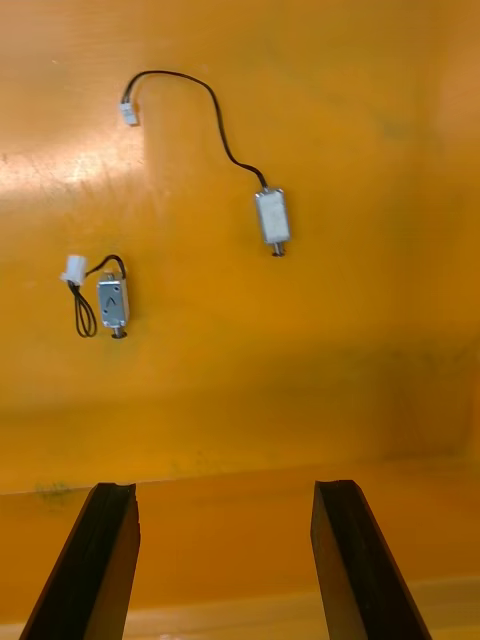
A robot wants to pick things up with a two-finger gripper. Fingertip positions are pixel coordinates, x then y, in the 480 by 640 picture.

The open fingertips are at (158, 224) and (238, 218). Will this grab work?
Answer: No

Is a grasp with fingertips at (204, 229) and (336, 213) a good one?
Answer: Yes

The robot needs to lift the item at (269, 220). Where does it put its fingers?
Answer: [[231, 229], [310, 216]]

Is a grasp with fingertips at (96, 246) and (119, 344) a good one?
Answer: Yes

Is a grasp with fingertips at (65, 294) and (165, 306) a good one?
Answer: Yes

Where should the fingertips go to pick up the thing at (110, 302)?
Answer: [[79, 297], [153, 295]]

